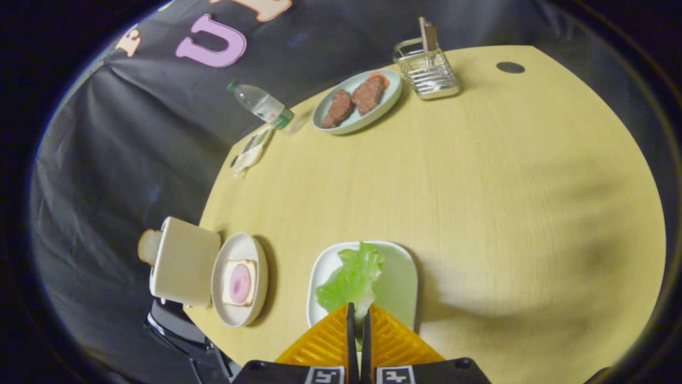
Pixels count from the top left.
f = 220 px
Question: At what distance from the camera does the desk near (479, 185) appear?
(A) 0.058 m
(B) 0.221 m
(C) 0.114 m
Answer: B

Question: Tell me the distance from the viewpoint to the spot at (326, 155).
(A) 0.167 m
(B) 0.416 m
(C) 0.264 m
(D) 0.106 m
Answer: B

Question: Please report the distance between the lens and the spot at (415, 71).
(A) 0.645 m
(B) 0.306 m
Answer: B

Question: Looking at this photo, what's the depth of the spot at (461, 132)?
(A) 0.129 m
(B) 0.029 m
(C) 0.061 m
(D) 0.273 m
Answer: D

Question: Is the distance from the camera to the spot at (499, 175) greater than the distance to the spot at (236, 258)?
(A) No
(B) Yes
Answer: A

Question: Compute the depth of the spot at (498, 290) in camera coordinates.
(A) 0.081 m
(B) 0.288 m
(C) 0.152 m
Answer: C

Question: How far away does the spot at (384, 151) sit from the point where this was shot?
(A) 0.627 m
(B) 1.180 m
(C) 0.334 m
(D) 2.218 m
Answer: C

